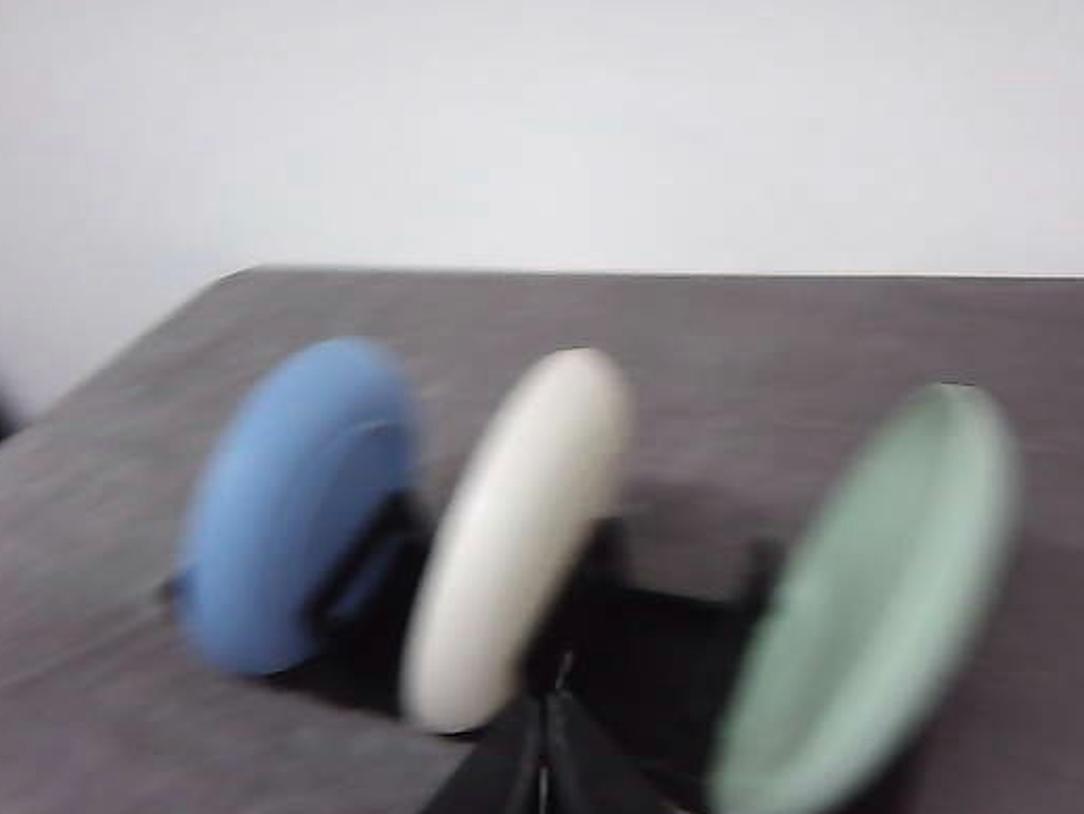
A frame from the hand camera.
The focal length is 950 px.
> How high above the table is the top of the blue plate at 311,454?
19 centimeters
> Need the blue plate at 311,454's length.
19 centimeters
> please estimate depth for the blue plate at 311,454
47 centimeters
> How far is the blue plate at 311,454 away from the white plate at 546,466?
14 centimeters
